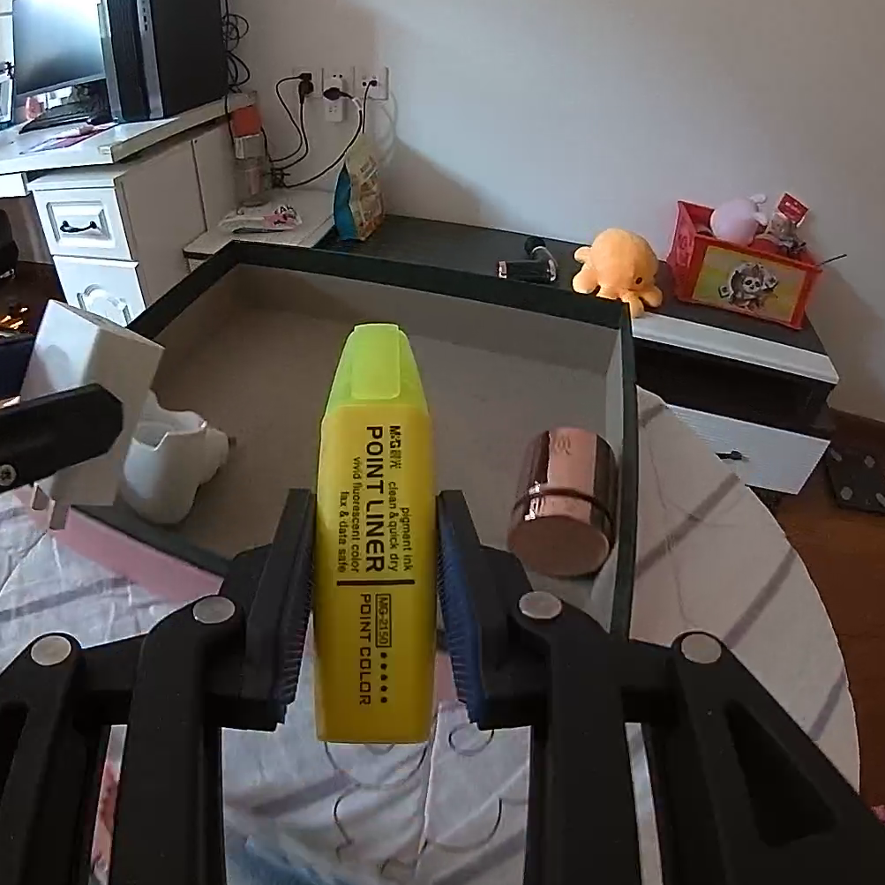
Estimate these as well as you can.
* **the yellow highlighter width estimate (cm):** 2.5
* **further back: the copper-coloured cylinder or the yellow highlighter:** copper-coloured cylinder
